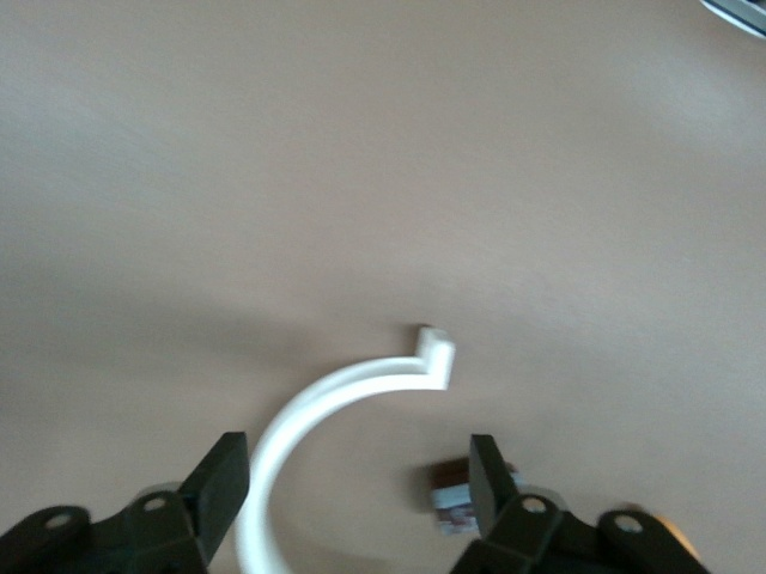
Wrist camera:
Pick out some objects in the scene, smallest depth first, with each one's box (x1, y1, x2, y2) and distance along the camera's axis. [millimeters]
white curved plastic piece: [236, 328, 455, 574], 226 mm
small printed box: [430, 458, 521, 535], 243 mm

